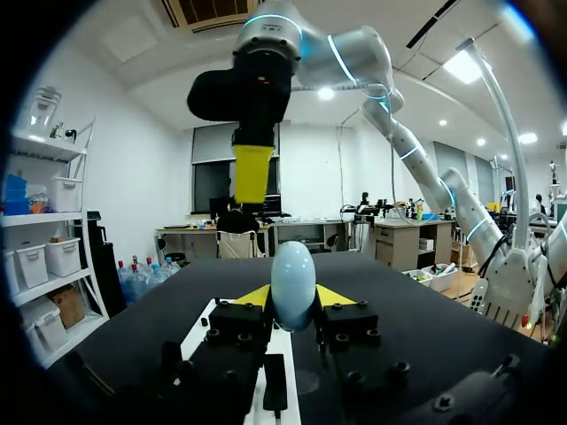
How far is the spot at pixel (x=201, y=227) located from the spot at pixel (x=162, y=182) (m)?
1.04 m
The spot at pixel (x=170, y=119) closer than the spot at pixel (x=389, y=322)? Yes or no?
no
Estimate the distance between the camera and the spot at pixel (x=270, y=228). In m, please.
2.45 m
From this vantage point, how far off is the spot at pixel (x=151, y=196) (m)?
2.07 m
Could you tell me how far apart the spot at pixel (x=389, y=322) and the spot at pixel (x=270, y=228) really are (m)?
2.25 m
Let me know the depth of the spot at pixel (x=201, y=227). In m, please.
2.29 m
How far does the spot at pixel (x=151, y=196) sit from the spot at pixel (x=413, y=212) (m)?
3.63 m
